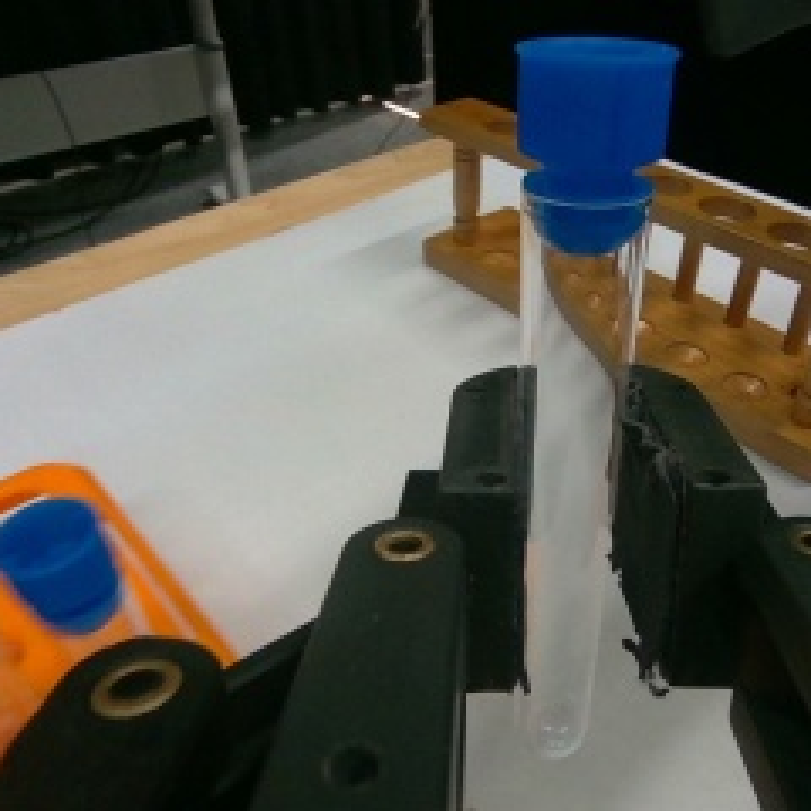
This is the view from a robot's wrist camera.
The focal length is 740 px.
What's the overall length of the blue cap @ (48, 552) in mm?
22
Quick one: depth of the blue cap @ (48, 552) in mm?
112
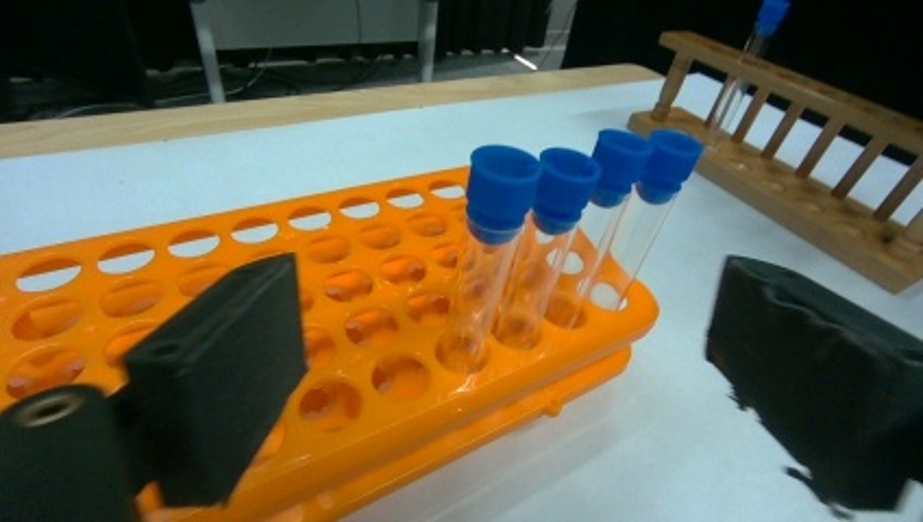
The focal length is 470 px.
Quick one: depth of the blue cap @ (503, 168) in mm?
109
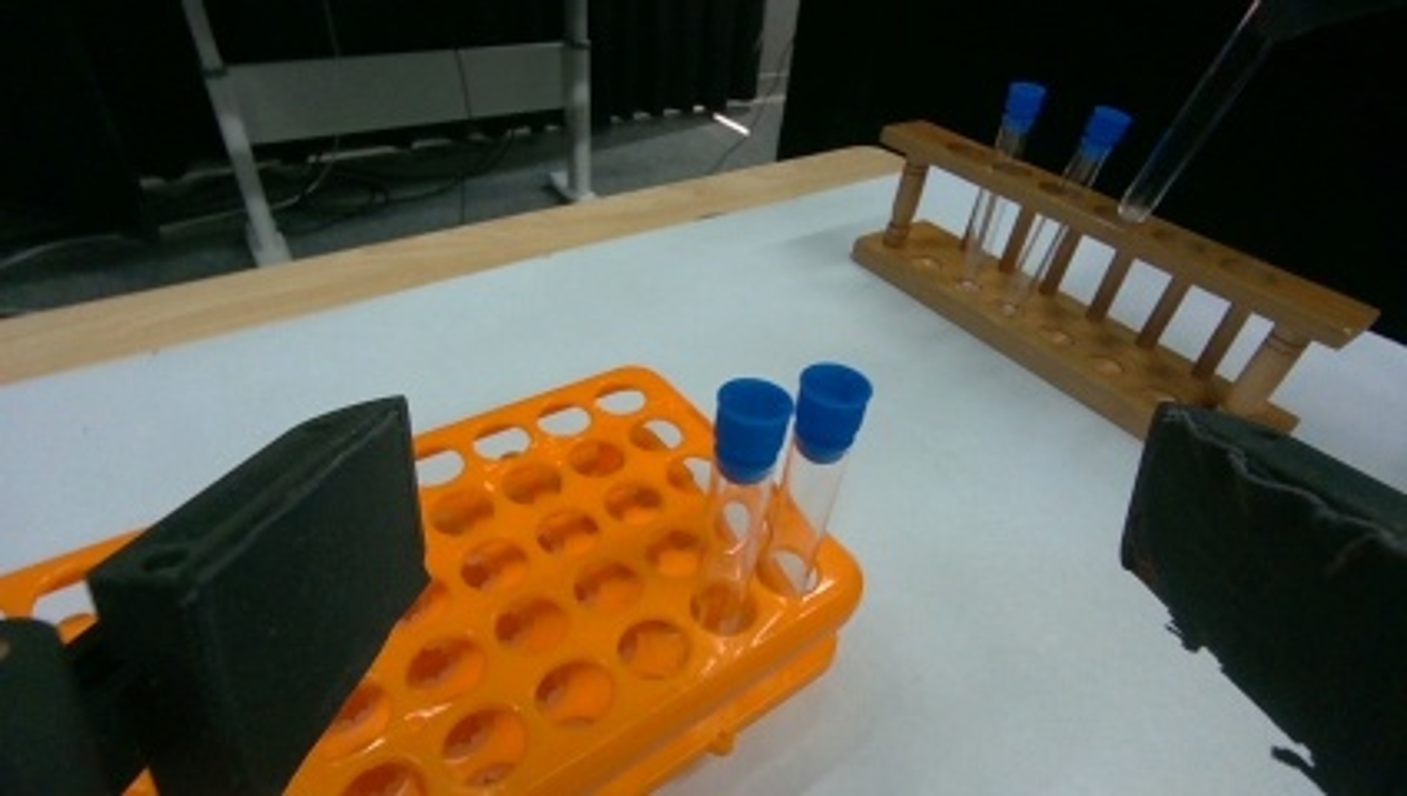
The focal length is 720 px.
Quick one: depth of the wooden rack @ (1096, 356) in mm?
373
